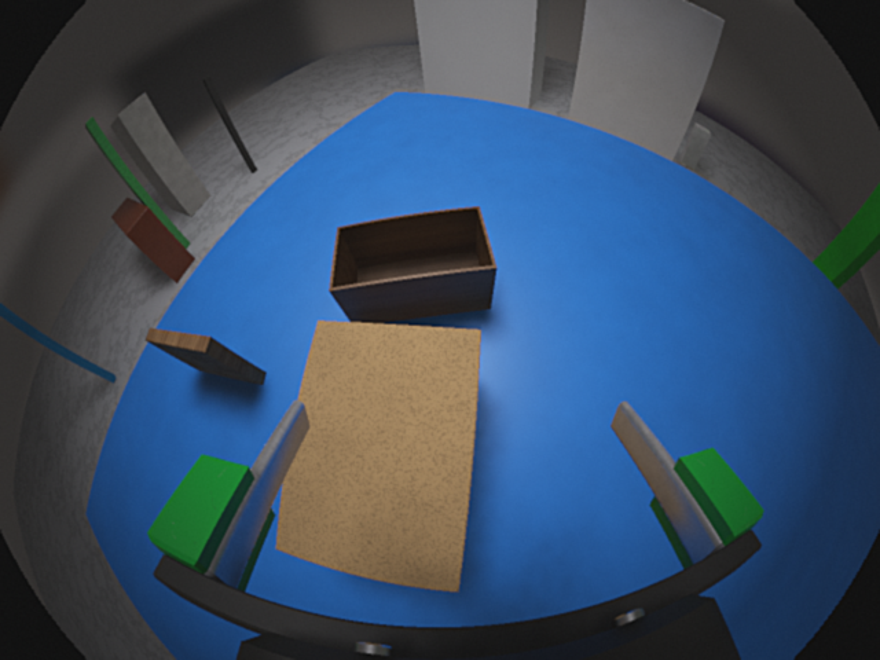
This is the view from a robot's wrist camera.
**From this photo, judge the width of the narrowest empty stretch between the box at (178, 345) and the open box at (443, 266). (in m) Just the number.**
0.108

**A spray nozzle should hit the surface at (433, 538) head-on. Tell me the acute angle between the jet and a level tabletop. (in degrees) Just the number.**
90

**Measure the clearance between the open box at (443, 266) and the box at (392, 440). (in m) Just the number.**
0.040

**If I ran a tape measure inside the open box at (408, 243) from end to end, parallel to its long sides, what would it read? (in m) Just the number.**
0.133

